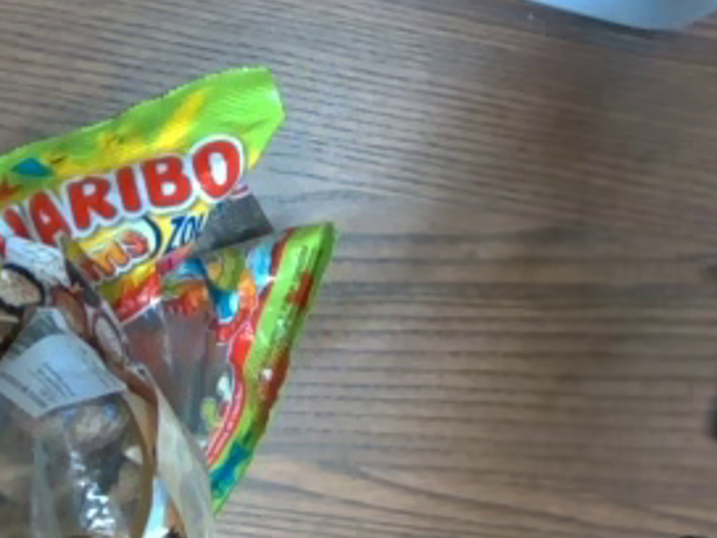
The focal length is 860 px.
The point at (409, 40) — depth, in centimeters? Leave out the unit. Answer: 38.5
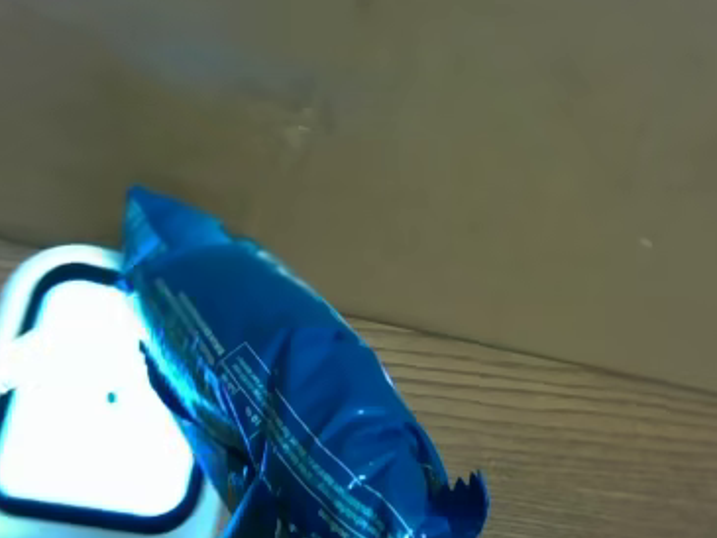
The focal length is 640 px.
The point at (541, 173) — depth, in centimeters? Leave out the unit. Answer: 27.9
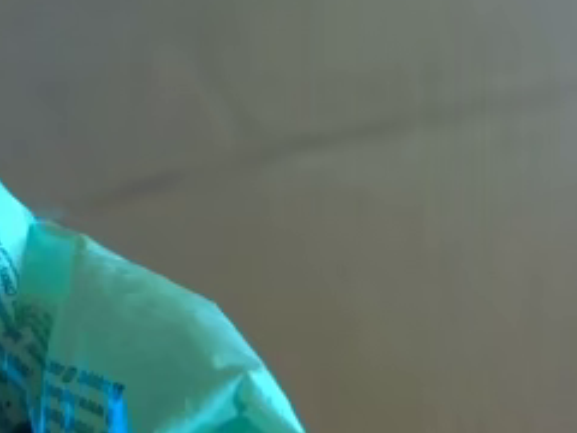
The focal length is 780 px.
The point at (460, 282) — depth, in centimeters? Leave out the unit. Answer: 32.4
